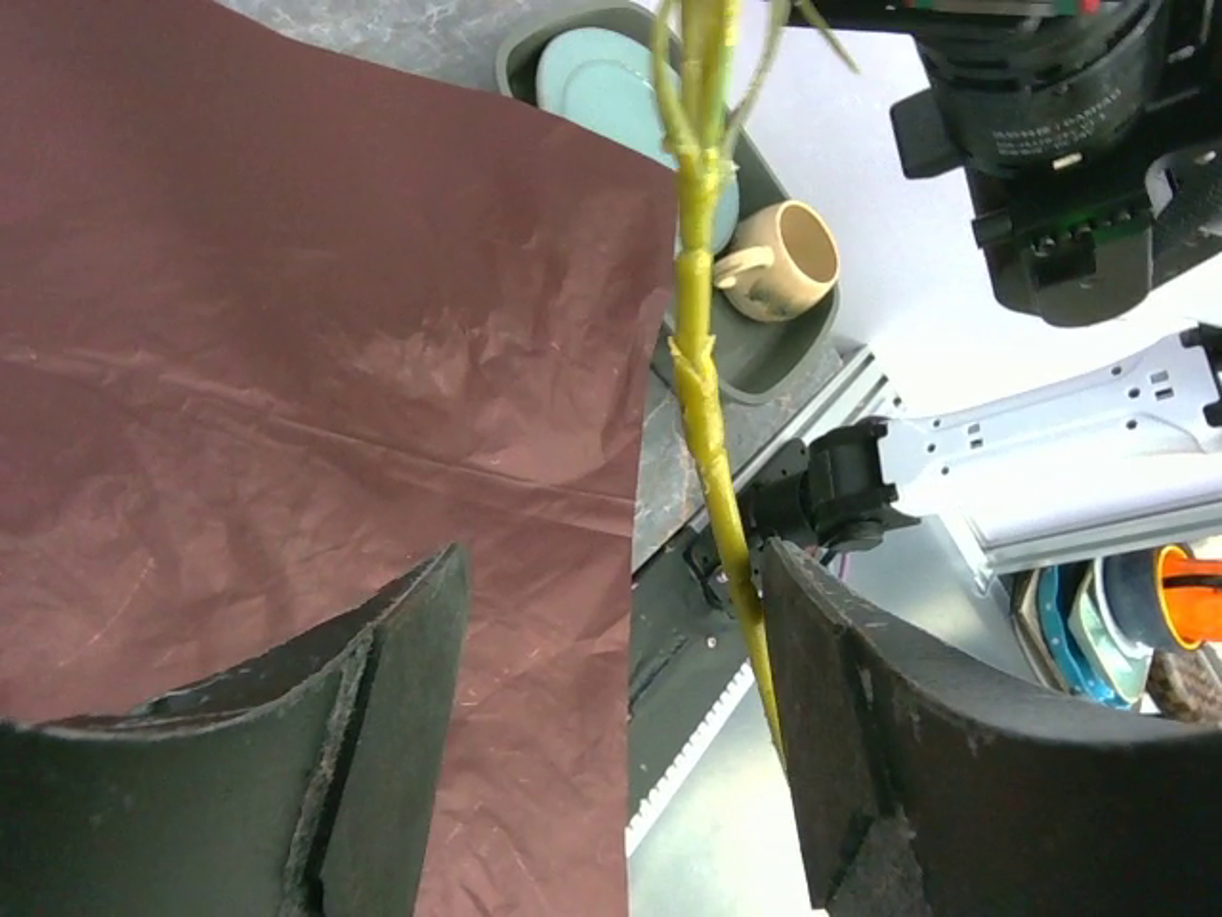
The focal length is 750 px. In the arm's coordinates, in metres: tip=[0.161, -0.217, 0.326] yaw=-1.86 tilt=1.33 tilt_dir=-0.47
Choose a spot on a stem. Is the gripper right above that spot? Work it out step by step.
Stem: at (701, 363)
Spot straight below the gripper: (259, 688)
Error right in the picture ≈ -0.011 m, after correcting for the viewing angle (in raw pixels, the point is right of the landing spot)
Error up in the picture ≈ 0.021 m
Picture right, in the arm's axes = (cos(yaw), sin(yaw)) = (cos(-1.86), sin(-1.86)) = (-0.285, -0.958)
Picture up, in the arm's axes = (-sin(yaw), cos(yaw)) = (0.958, -0.285)
Move = error right * picture right + error up * picture up = -0.011 * (-0.285, -0.958) + 0.021 * (0.958, -0.285) = (0.023, 0.005) m
New position = tip + move = (0.161, -0.217) + (0.023, 0.005) = (0.184, -0.212) m
Distance to move = sqrt(0.023^2 + 0.005^2) = 0.024 m
Lined up (within 0.02 m)? 0.024 >= 0.02, so no
